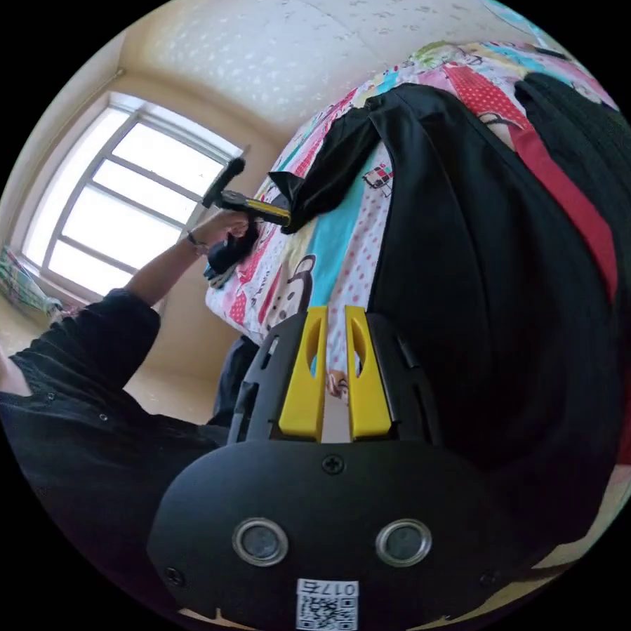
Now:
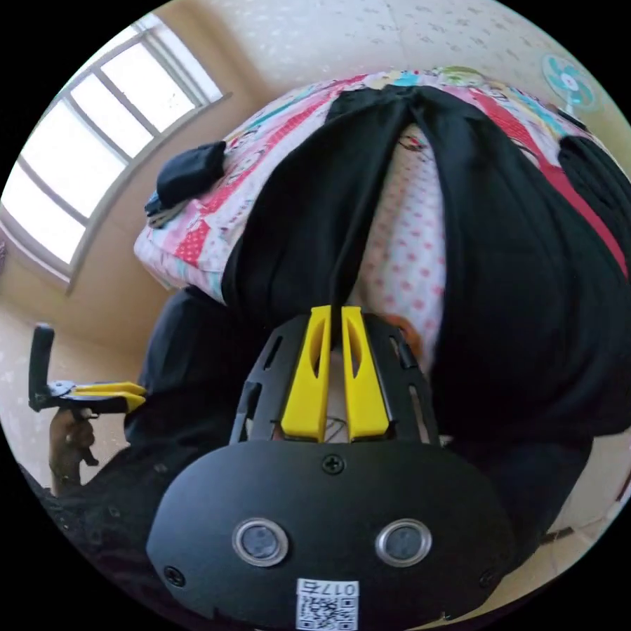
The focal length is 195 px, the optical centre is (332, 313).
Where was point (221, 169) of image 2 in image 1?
[255, 231]
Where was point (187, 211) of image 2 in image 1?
[235, 275]
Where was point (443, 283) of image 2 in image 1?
hidden
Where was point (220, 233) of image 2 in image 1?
[251, 304]
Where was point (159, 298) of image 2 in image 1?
[236, 335]
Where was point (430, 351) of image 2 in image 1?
hidden
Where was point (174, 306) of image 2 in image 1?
[233, 356]
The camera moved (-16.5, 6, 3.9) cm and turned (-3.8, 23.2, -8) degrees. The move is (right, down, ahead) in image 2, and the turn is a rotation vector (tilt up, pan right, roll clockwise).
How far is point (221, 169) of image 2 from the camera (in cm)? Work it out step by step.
Match in image 1: (255, 231)
Lens distortion: too large to triangulate
Estimated depth ≈ 58.7 cm
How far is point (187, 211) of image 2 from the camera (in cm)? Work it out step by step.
Match in image 1: (235, 275)
Lens distortion: too large to triangulate
Estimated depth ≈ 50.1 cm
